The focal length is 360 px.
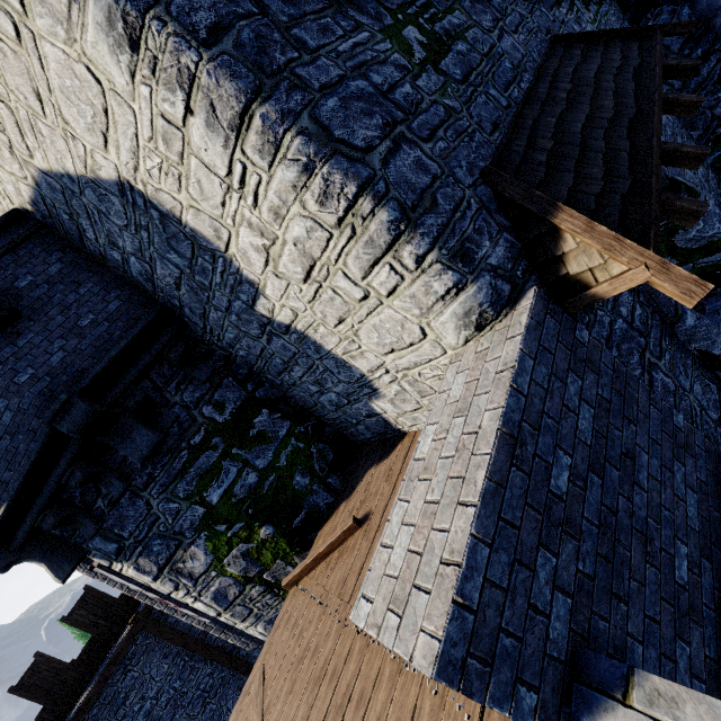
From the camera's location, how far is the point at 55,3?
8.80 ft

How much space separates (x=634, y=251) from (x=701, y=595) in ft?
9.54

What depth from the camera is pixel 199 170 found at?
3334 mm

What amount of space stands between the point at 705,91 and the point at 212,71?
1060cm

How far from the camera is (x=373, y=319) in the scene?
13.1ft

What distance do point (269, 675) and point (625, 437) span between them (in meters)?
5.49

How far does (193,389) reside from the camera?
6.42 meters

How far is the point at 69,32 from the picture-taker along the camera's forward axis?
109 inches

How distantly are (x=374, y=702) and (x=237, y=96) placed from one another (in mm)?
5288

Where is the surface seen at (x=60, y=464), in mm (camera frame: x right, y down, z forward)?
(-4574, 1588, 5492)

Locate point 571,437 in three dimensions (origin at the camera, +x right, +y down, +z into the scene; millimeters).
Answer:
(1686, 616, 2877)

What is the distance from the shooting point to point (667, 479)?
3.30 m

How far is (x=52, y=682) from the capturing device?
472 inches

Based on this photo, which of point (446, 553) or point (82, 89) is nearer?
point (446, 553)

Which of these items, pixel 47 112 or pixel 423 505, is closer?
pixel 423 505

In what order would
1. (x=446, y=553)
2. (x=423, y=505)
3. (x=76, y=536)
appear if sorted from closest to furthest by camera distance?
(x=446, y=553) → (x=423, y=505) → (x=76, y=536)

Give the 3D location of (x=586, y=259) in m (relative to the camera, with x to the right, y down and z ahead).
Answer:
(1.99, -0.89, 3.17)

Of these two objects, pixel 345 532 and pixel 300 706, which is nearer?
pixel 300 706

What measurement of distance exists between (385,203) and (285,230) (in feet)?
3.33

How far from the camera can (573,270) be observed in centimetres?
328

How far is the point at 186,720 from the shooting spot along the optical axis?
1242 centimetres

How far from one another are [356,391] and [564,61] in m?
5.74

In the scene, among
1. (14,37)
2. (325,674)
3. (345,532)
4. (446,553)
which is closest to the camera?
(446,553)
